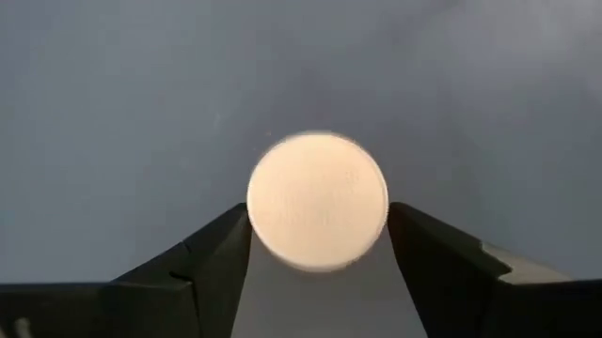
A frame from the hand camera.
(1) Does the white cap surpass 63 millimeters in width?
(A) Yes
(B) No
Solution: (B) No
(2) What's the range from the camera to the white cap?
(A) 97 millimeters
(B) 169 millimeters
Solution: (A) 97 millimeters
